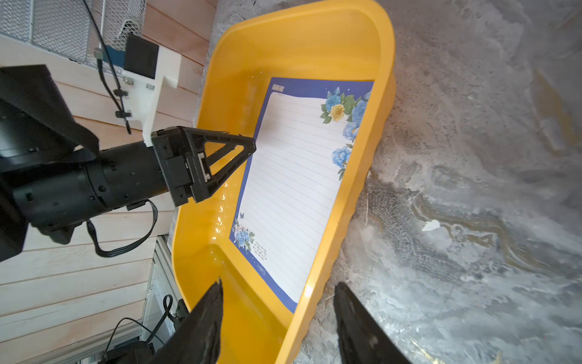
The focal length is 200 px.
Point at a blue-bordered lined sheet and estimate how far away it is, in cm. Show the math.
Pixel: (312, 111)
Edge pixels: (260, 275), (322, 80)
Span in the image = sqrt((322 - 260)^2 + (275 - 80)^2) = 205 px
Physical span: about 24.5 cm
Depth = focal length * physical span / span in the image = 200 * 24.5 / 205 = 23.9 cm
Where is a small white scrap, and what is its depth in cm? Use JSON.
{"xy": [433, 224], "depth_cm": 15.9}
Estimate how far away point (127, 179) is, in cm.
18.7
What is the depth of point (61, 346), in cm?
52.4
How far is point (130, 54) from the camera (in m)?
0.194
